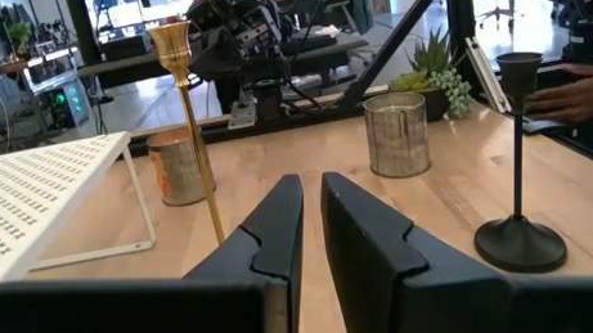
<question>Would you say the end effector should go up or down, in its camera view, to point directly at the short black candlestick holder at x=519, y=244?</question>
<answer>down</answer>
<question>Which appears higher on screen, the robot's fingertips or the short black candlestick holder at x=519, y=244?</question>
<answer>the robot's fingertips</answer>
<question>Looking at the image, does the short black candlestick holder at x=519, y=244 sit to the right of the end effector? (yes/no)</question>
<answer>yes</answer>
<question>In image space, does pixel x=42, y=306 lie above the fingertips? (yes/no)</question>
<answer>no</answer>
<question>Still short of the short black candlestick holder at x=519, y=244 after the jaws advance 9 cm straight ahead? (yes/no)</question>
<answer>yes</answer>
